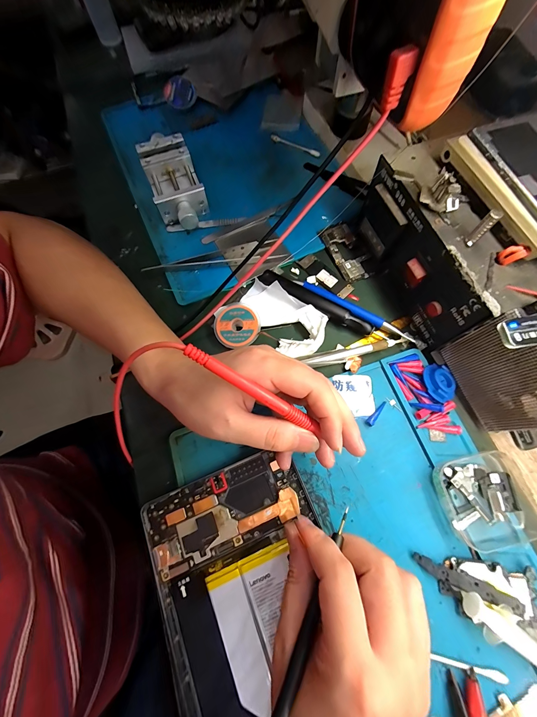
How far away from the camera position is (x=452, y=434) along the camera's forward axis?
0.760 feet

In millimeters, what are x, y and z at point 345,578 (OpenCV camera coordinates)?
(42, 120, 147)

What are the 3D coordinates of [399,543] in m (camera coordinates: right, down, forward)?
(0.103, 0.145, 0.209)

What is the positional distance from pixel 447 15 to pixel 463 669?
371mm

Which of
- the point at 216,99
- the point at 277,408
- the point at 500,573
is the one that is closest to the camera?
the point at 277,408

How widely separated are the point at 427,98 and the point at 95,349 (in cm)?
121.6

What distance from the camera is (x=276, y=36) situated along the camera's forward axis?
43.0 cm

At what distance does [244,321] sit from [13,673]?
0.312m

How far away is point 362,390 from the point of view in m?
0.248

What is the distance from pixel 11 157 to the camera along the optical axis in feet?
2.115

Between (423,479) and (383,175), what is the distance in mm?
261

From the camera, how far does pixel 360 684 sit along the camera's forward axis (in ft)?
0.398

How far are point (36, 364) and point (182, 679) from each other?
3.835ft

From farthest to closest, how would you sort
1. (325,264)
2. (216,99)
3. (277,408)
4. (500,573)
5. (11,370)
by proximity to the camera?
(11,370)
(216,99)
(325,264)
(500,573)
(277,408)

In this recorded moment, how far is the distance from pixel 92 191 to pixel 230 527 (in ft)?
3.061

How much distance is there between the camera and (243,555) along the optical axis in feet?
0.673

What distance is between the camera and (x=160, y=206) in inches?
11.42

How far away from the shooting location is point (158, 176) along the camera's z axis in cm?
31.7

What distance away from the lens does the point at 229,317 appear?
0.265m

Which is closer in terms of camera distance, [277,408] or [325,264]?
[277,408]

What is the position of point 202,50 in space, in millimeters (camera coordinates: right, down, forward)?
(-93, -431, 376)

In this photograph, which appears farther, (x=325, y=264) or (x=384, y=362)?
(x=325, y=264)

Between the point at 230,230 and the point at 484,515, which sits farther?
the point at 230,230
